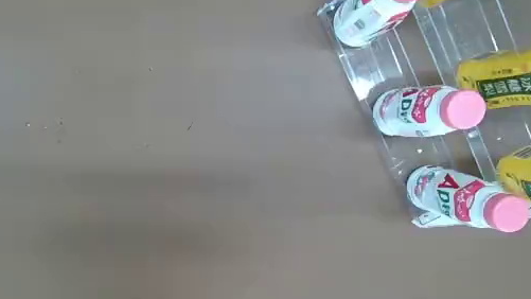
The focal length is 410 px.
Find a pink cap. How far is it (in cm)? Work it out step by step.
Position in the image: (505, 211)
Opposite edges: (506, 193), (506, 231)
Apparent size = 231 - 193 = 38 px
True size: about 4.0 cm
Depth = focal length * true size / apparent size = 410 * 4.0 / 38 = 43.2 cm
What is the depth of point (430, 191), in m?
0.544
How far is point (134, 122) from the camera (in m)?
0.609
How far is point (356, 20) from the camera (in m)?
0.496
